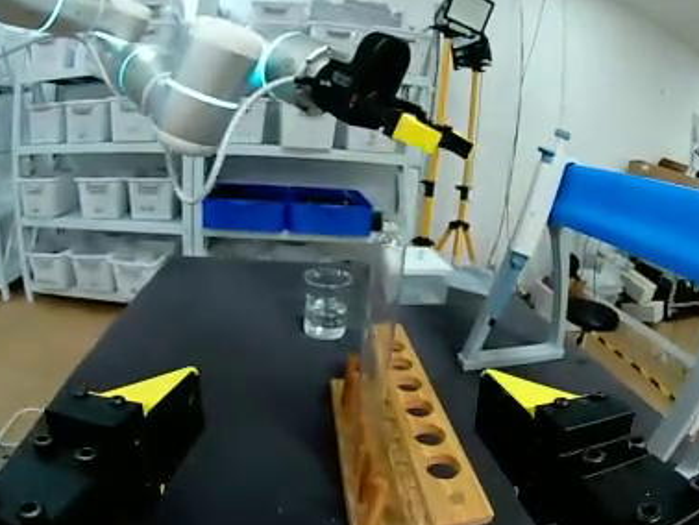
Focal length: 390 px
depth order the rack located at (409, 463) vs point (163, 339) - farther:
point (163, 339)
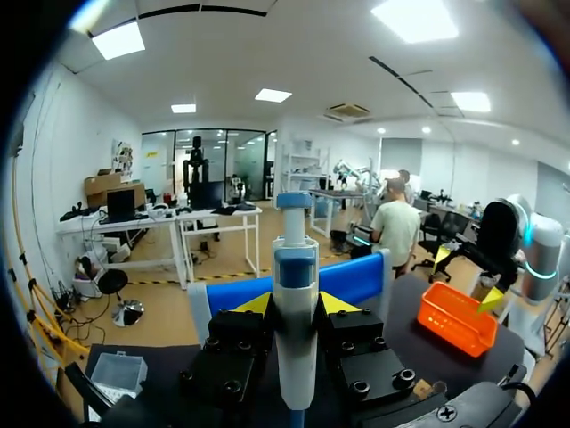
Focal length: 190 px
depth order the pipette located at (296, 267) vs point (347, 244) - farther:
point (347, 244)
